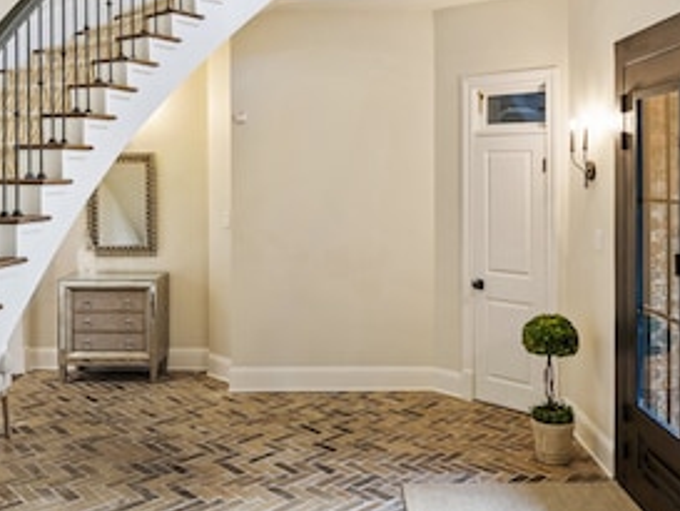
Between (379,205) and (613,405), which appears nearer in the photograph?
(613,405)

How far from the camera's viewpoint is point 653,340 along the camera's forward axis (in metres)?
3.67

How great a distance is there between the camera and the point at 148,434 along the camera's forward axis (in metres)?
5.02

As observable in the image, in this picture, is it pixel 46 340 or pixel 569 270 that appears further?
pixel 46 340

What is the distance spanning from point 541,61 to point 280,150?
209 centimetres

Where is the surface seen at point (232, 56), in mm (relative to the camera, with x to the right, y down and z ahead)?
(-839, -1577, 5548)

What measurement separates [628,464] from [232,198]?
3.32 metres

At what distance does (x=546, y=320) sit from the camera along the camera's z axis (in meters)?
4.41

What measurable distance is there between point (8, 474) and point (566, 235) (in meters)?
3.68

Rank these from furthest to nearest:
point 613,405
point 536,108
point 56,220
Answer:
point 536,108, point 613,405, point 56,220

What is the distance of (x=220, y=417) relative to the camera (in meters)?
5.34

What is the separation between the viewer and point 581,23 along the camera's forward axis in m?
4.38

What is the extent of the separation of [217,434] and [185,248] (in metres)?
2.06

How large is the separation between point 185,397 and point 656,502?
137 inches

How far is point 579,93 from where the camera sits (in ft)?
14.5

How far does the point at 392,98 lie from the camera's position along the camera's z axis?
558cm

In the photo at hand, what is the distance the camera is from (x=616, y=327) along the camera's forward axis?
13.3 ft

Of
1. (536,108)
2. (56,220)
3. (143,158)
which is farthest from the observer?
(143,158)

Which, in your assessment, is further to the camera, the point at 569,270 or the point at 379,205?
the point at 379,205

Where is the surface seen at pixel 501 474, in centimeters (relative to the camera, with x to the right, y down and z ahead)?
(93, 122, 432)

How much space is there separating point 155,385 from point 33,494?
2083 mm

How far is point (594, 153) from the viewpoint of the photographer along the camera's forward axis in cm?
426

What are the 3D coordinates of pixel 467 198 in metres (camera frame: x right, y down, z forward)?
(0.97, -0.45, 5.47)
